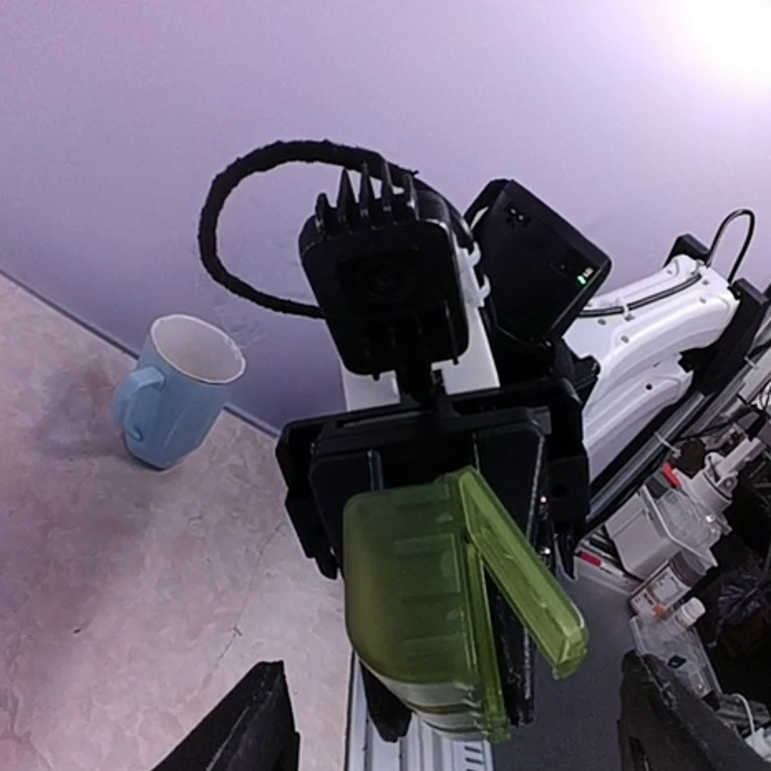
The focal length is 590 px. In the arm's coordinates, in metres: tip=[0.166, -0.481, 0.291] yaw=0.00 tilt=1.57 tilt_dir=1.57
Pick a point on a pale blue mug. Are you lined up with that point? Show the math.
Pale blue mug: pixel (169, 402)
Spot straight below the gripper: (456, 689)
Gap right in the image ≈ -0.123 m
Gap up in the image ≈ 0.301 m
Image right, in the arm's axes = (cos(yaw), sin(yaw)) = (cos(0.00), sin(0.00)) = (1.000, 0.000)
Image up, in the arm's axes = (-sin(yaw), cos(yaw)) = (0.000, 1.000)
Move = gap right × image right + gap up × image up = -0.123 × (1.000, 0.000) + 0.301 × (0.000, 1.000) = (-0.123, 0.301) m
New position = tip + move = (0.166, -0.481) + (-0.123, 0.301) = (0.043, -0.180) m
Distance to move = √((-0.123)² + 0.301²) = 0.325 m
Lined up (within 0.02 m)? 0.325 ≥ 0.02, so no
